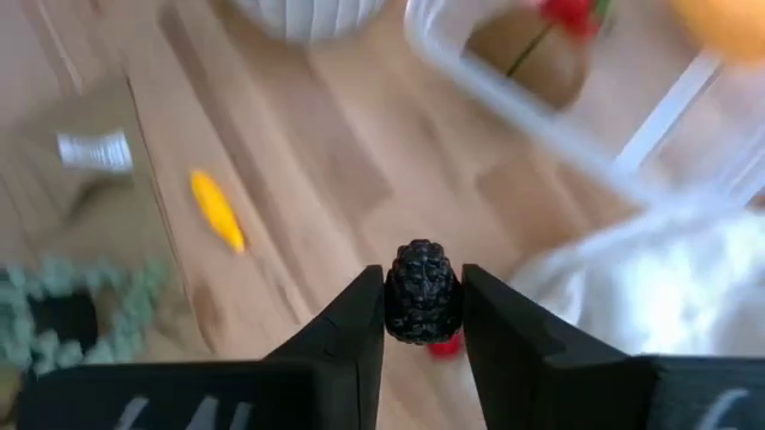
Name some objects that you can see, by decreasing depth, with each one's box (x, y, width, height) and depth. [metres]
1. brown paper bag: [0, 78, 209, 283], 0.273 m
2. yellow plastic object: [191, 171, 54, 82], 0.263 m
3. red object: [427, 332, 36, 26], 0.222 m
4. white plastic tray: [406, 0, 359, 204], 0.220 m
5. white cloth: [509, 207, 256, 149], 0.183 m

